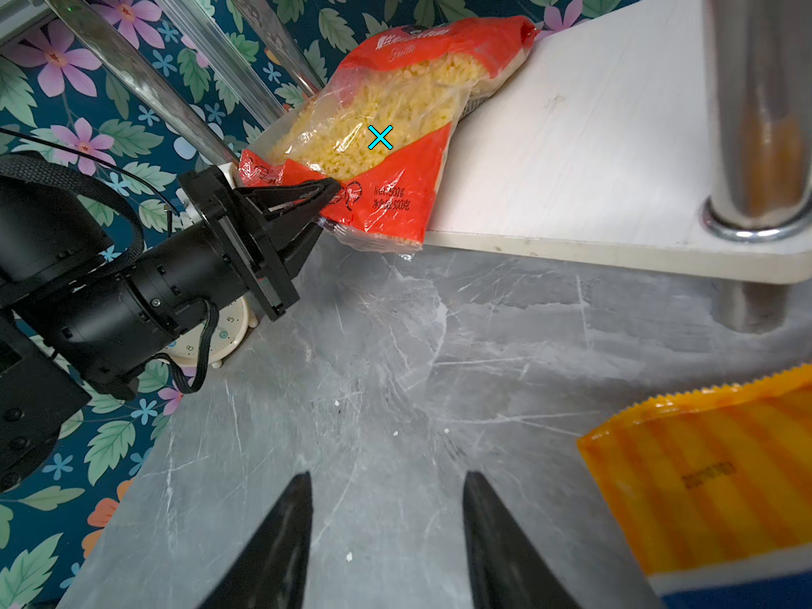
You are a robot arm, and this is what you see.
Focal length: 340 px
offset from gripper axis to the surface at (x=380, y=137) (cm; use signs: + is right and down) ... 0.1, -7.0
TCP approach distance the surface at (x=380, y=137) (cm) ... 22.5
